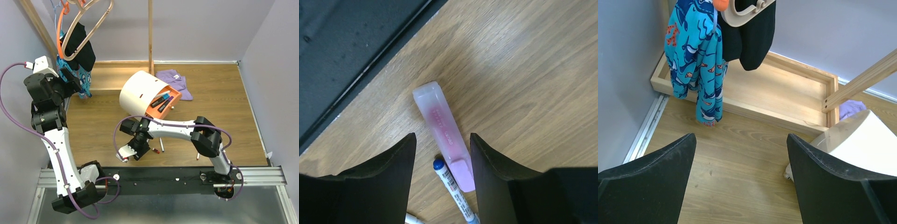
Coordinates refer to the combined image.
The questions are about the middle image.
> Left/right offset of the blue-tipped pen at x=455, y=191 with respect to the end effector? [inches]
0.5 in to the right
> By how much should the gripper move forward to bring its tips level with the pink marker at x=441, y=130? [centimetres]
0.7 cm
